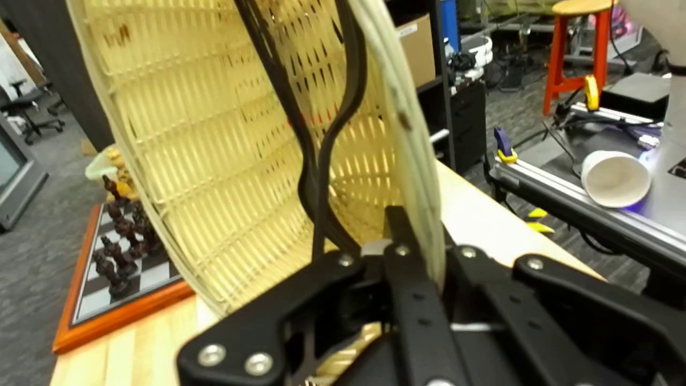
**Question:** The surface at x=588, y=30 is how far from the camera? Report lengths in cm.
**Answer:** 297.8 centimeters

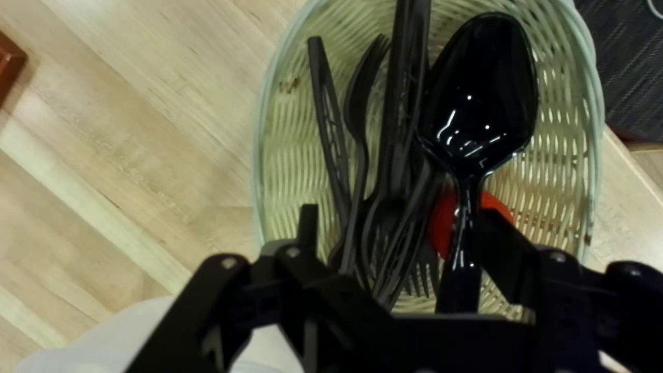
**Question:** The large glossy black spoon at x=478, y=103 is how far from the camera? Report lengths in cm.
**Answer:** 17.1 centimeters

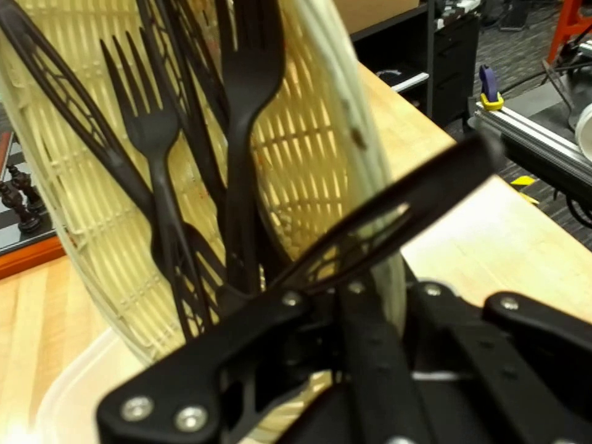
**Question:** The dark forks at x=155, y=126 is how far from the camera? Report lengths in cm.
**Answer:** 19.6 centimeters

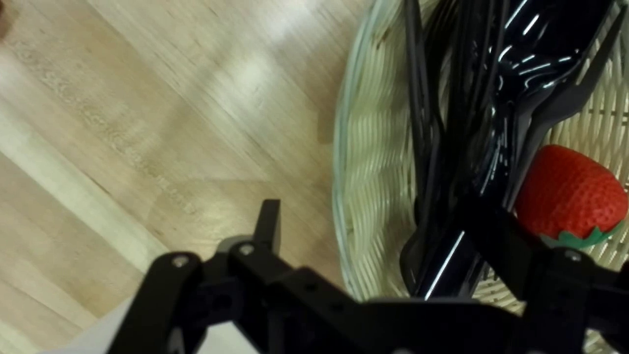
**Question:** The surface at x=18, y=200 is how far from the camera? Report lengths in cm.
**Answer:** 22.2 centimeters

